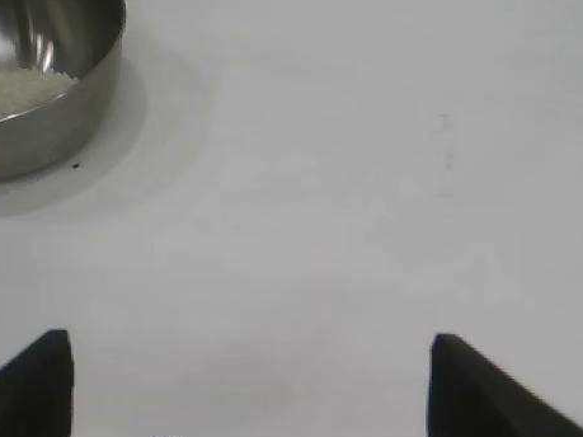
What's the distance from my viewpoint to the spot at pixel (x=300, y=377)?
Maybe 14.0 inches.

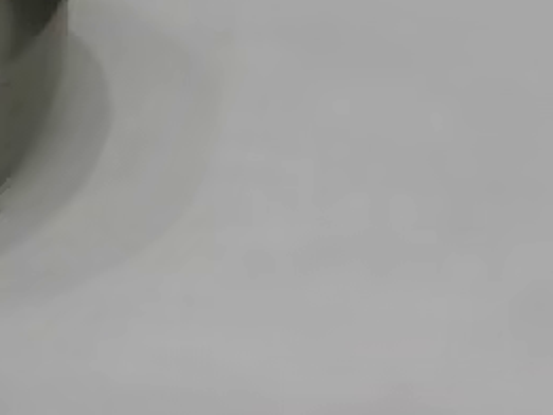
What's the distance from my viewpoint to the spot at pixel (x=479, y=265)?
Maybe 17.1 inches.

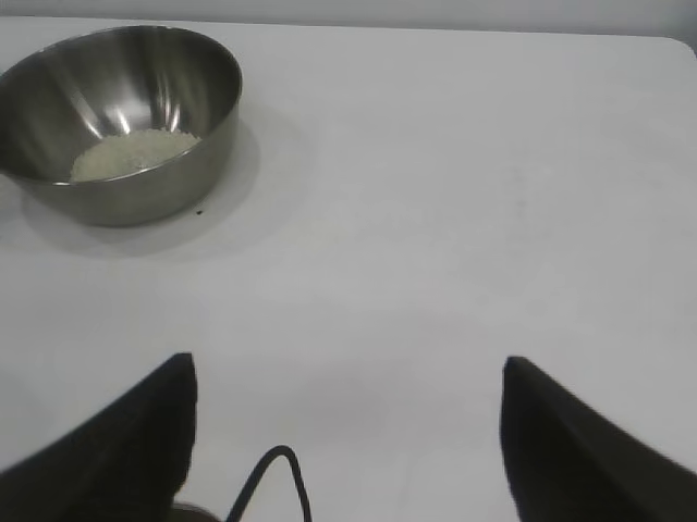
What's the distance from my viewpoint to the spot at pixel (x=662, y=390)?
Maybe 13.8 inches.

